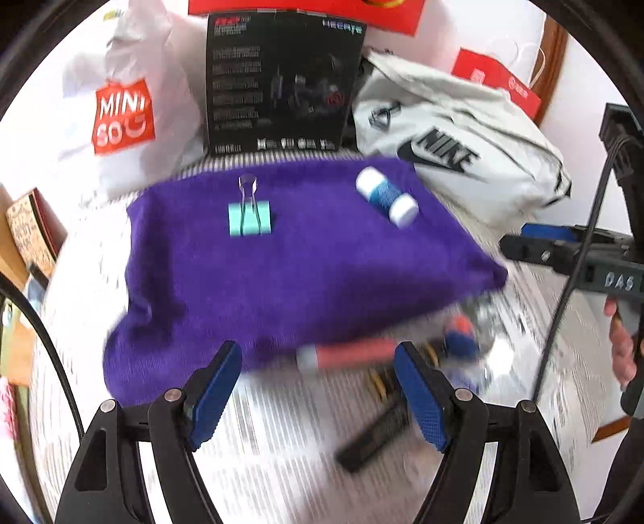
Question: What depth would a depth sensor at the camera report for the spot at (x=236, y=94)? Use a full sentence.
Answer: The spot at (x=236, y=94) sits 0.249 m from the camera.

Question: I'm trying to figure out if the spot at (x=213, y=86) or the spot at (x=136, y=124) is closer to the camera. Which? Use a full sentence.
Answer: Of the spot at (x=136, y=124) and the spot at (x=213, y=86), the one nearer the lens is the spot at (x=136, y=124).

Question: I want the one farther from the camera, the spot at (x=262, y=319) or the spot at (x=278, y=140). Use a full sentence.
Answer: Out of the spot at (x=262, y=319) and the spot at (x=278, y=140), the one further from the camera is the spot at (x=278, y=140).

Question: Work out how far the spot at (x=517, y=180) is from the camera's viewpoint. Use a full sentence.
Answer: The camera is separated from the spot at (x=517, y=180) by 0.252 m.

